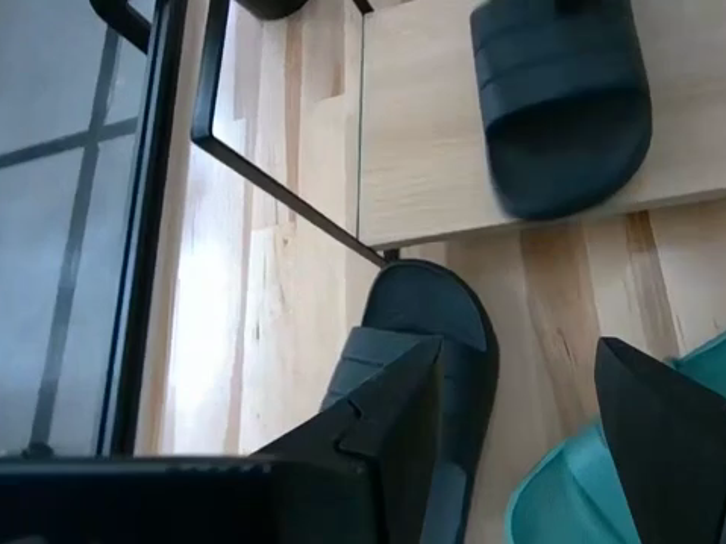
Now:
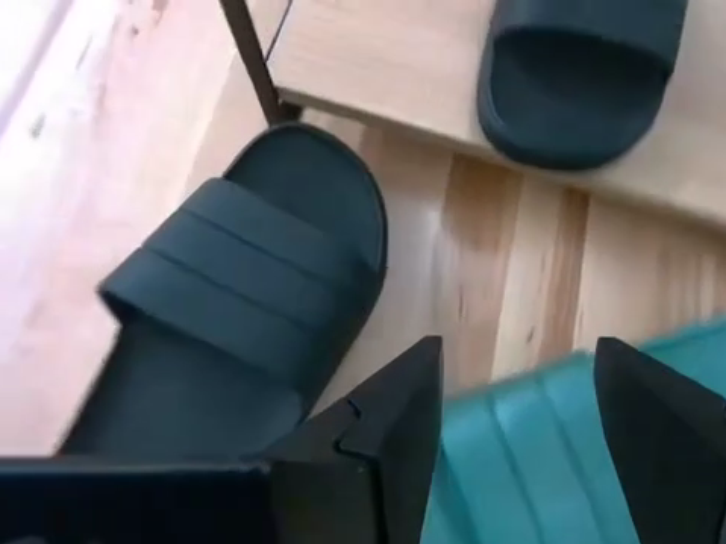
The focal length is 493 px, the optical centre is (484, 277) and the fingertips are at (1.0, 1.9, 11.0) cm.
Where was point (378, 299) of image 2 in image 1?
[498, 372]
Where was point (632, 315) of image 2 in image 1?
out of view
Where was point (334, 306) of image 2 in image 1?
[459, 393]
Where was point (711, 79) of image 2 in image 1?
[712, 57]
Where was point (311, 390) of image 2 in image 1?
[466, 459]
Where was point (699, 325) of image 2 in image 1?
out of view
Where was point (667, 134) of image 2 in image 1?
[687, 128]
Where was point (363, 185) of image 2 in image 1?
[454, 287]
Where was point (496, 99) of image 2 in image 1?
[501, 183]
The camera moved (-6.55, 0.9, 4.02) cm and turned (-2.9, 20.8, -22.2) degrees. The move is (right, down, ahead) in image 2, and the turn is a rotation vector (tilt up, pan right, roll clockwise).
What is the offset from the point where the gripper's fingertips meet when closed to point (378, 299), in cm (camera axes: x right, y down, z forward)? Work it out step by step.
Same point in image 1: (498, 372)
Lens distortion: small
Without the rotation = (498, 372) rotated by (2.9, -20.8, 22.2) degrees = (282, 315)
Disparity in x = 282 - 378 = -96 px
Pixels from centre = 282 - 484 = -202 px
Depth = (focal length * move right - pixels from centre * move ahead) / disparity = (493 * (-6.55) - (-202) * 4.02) / (-96) = (-3229.15 - (-812.04)) / (-96) = -2417.11 / (-96) = 25.2 cm
Right of the camera = (x - centre x) * depth / focal length = (378 - 484) * 25.2 / 493 = -5.4 cm
Down from the camera = (y - centre y) * depth / focal length = (299 - 277) * 25.2 / 493 = 1.1 cm
Offset = (right, down, depth) - fingertips = (-5.4, 1.1, 25.2) - (1.0, 1.9, 11.0) = (-6.4, -0.8, 14.2) cm
Between the fingers? no
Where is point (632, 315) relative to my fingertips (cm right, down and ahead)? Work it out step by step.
Same point in image 1: out of view, so can't triangulate
Depth ~ 29.4 cm
Right of the camera = (x - centre x) * depth / focal length = (632 - 484) * 29.4 / 493 = 8.8 cm
Down from the camera = (y - centre y) * depth / focal length = (315 - 277) * 29.4 / 493 = 2.3 cm
Offset = (right, down, depth) - fingertips = (8.8, 2.3, 29.4) - (1.0, 1.9, 11.0) = (7.8, 0.4, 18.4) cm
Between the fingers? no
